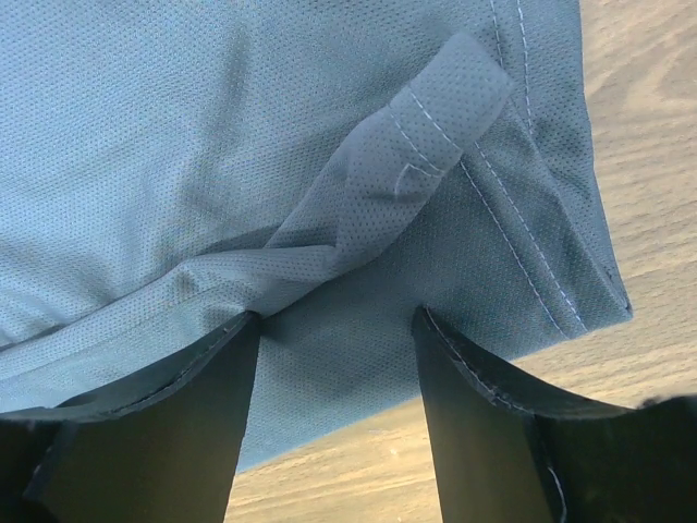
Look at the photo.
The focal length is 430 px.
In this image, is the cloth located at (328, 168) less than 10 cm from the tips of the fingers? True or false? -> true
